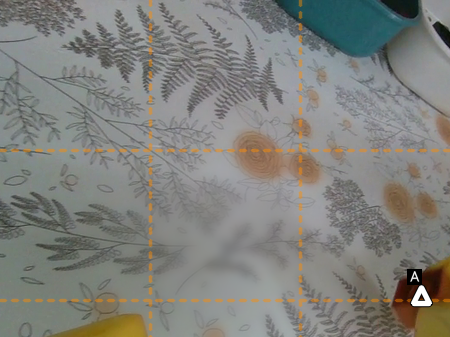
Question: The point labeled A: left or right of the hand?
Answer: right

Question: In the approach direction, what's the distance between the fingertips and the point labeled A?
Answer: 9.2 cm

